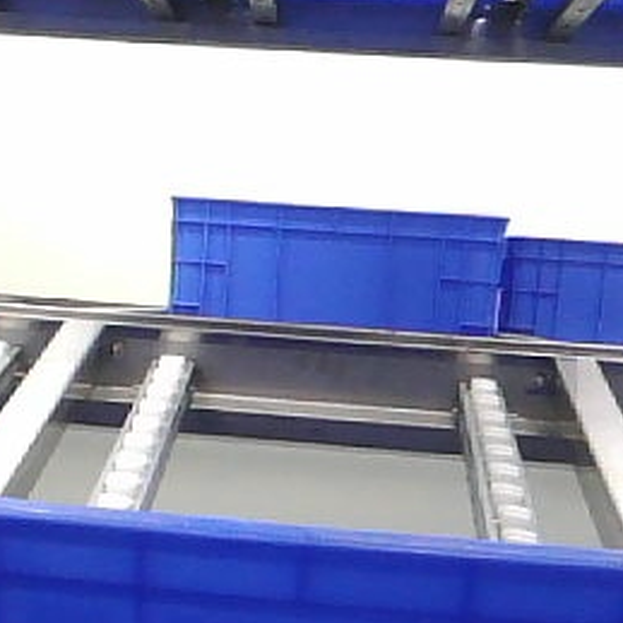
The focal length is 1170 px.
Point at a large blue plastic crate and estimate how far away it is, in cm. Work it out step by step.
Position in the image: (251, 260)
Edge pixels: (175, 256), (499, 276)
Size in the image = sqrt((499 - 175)^2 + (276 - 256)^2) = 325 px
Real size ≈ 39.6 cm
Depth = focal length * real size / size in the image = 1170 * 39.6 / 325 = 142.6 cm
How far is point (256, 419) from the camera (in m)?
1.124
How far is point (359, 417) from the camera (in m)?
1.116
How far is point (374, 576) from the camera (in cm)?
48.4
